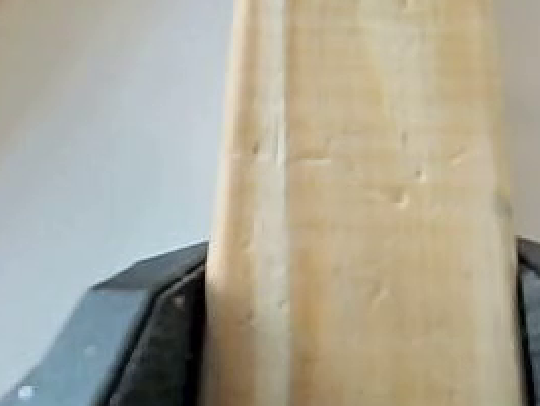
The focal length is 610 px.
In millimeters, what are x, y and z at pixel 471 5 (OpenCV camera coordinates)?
(30, -30, 89)

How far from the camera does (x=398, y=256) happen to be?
0.258 ft

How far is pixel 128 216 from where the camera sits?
10.0cm

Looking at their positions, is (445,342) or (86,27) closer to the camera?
(445,342)

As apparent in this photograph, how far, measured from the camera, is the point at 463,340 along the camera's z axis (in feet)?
0.24

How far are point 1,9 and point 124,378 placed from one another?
0.08m

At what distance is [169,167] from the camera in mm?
102

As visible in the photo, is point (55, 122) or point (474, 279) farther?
point (55, 122)

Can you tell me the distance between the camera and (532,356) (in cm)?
7.1

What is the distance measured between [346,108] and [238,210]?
0.81 inches

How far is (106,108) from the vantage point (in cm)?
10.9

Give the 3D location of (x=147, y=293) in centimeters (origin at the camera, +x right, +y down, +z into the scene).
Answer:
(-1.4, 1.0, 7.4)

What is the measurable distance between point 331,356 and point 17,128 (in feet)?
0.22

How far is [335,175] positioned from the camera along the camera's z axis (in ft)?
0.27

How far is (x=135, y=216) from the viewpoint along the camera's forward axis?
0.10 metres

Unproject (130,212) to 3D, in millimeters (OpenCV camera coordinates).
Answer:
(-21, 1, 100)

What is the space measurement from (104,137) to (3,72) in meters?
0.02

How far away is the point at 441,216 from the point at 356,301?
16 millimetres

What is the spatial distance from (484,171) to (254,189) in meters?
0.03

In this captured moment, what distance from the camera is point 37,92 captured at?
113 millimetres
